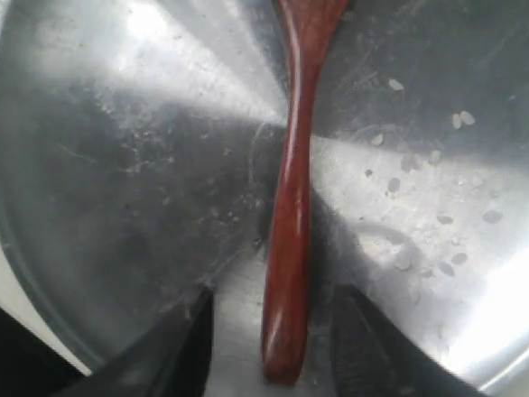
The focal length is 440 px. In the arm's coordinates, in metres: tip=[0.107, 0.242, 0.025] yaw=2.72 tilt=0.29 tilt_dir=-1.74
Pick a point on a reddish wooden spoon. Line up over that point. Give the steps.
Reddish wooden spoon: pixel (310, 20)
Going straight down, the gripper lands at: (278, 295)
Offset right in the picture: about 0.008 m
Offset up in the picture: about 0.086 m
Picture right, in the arm's axes = (cos(yaw), sin(yaw)) = (cos(2.72), sin(2.72)) = (-0.912, 0.409)
Picture up, in the arm's axes = (-sin(yaw), cos(yaw)) = (-0.409, -0.912)
Move = offset right * picture right + offset up * picture up = 0.008 * (-0.912, 0.409) + 0.086 * (-0.409, -0.912) = (-0.042, -0.075) m
New position = tip + move = (0.107, 0.242) + (-0.042, -0.075) = (0.065, 0.167) m
Length of the move = sqrt((-0.042)^2 + (-0.075)^2) = 0.086 m
Already lined up (within 0.02 m)? 0.086 >= 0.02, so no
